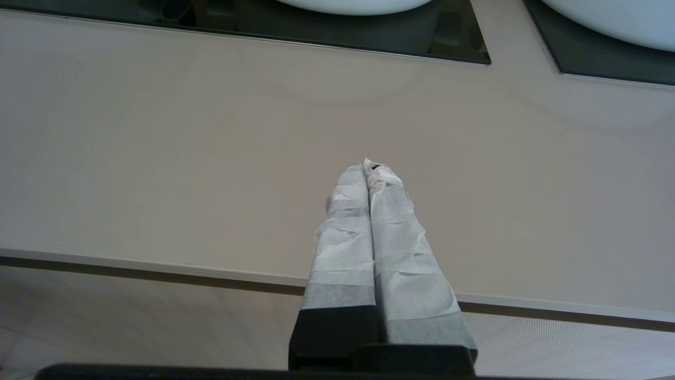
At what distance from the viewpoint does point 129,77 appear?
0.854ft

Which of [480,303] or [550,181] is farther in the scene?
[550,181]

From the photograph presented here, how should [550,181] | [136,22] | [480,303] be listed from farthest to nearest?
[136,22] > [550,181] > [480,303]

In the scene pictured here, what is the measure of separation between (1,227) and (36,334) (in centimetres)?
6.8

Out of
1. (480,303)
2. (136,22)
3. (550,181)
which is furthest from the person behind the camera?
(136,22)

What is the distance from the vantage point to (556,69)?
0.309 metres

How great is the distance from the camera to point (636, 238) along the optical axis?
0.692 ft

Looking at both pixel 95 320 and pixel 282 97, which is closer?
pixel 95 320

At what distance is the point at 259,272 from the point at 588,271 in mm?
188

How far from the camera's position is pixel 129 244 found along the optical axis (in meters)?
0.183

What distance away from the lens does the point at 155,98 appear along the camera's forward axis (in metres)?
0.249

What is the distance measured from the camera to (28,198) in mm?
194

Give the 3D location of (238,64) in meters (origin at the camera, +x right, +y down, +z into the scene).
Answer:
(-0.084, -0.105, 0.279)

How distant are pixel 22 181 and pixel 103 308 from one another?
9.2 centimetres

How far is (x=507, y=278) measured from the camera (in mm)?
189

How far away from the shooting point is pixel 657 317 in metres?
0.185

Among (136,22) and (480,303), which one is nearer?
(480,303)

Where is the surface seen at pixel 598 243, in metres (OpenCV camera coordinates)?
(0.160, 0.032, 0.207)

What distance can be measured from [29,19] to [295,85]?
244 millimetres

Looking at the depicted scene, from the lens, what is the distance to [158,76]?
263mm

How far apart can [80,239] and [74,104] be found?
0.116 meters

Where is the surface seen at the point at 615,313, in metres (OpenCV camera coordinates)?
(0.152, 0.067, 0.185)

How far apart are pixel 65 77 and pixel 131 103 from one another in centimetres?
6.2
